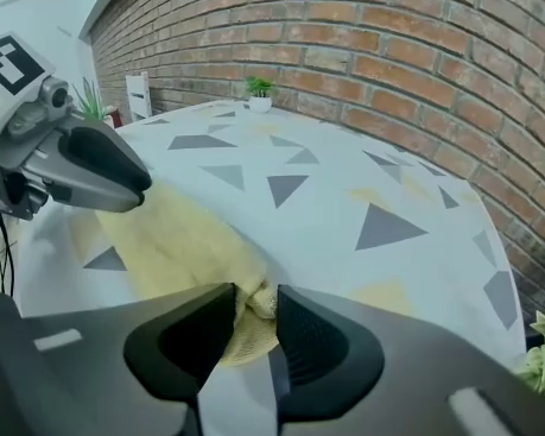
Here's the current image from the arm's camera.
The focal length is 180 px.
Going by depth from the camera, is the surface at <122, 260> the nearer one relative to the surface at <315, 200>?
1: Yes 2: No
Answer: 1
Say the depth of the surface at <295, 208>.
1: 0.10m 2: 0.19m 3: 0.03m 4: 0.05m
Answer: 2
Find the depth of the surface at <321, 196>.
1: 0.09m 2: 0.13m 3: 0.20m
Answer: 3
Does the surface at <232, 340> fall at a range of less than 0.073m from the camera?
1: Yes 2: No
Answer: 2
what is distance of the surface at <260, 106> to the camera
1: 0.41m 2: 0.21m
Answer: 1
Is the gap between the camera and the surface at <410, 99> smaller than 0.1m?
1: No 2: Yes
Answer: 1
